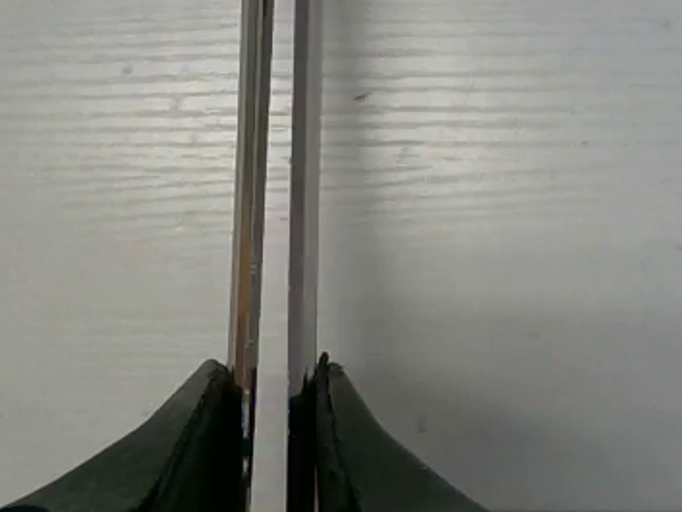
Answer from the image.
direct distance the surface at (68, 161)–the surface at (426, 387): 4 inches.
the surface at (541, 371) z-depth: 7 inches.
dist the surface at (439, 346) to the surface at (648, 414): 2 inches.
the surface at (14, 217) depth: 8 inches.
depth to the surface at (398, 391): 8 inches.
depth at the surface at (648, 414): 7 inches.
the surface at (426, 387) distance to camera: 8 inches.
